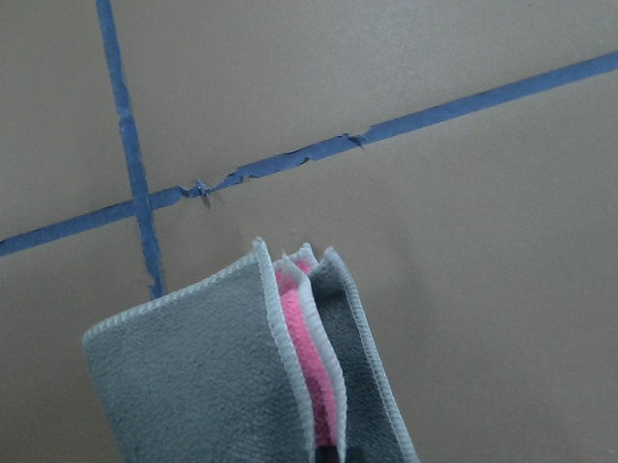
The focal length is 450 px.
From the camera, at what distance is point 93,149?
0.908ft

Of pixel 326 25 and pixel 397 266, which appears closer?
pixel 397 266

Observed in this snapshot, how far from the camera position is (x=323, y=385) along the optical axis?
0.19 metres

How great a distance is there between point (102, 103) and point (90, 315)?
0.13 metres

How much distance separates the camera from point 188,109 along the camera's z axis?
0.28 metres

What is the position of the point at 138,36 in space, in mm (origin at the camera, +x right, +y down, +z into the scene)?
(-111, -129, 293)

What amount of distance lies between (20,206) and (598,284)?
0.33 metres

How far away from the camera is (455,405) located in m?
0.22

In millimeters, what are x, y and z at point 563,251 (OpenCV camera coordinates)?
(131, 9, 231)

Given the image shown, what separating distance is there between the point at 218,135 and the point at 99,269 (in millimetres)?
104

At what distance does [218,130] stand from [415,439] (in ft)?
0.66

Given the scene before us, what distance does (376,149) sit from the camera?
0.840 feet

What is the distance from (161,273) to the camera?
0.25m

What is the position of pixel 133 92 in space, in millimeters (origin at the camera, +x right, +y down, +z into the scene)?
(-111, -90, 283)

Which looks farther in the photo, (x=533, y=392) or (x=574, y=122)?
(x=574, y=122)

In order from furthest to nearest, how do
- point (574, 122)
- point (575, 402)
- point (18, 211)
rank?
point (18, 211), point (574, 122), point (575, 402)

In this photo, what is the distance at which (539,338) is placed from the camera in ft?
0.73

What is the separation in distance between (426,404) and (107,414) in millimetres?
162

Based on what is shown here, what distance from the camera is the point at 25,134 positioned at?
0.935 ft

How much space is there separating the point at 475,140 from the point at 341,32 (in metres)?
0.10

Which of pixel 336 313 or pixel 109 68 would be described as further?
pixel 109 68

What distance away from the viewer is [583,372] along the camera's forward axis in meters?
0.22

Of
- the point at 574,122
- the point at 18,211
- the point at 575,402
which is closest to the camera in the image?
the point at 575,402
